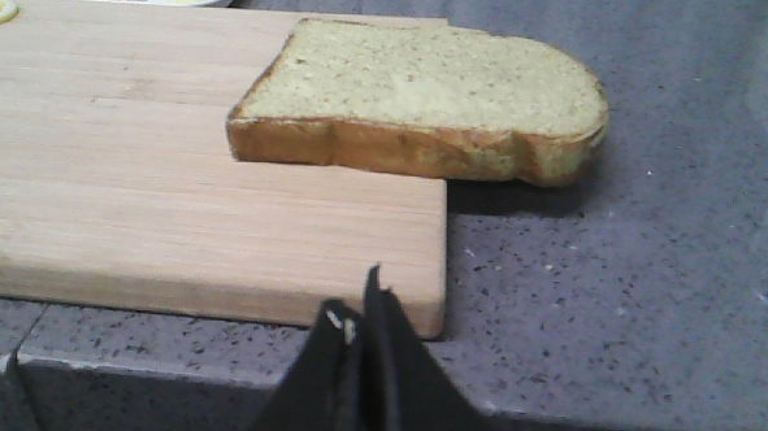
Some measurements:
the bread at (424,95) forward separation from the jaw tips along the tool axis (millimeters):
155
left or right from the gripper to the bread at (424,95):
right
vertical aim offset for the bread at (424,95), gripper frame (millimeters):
9 up
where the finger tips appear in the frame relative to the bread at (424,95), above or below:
below
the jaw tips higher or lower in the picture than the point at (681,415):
higher
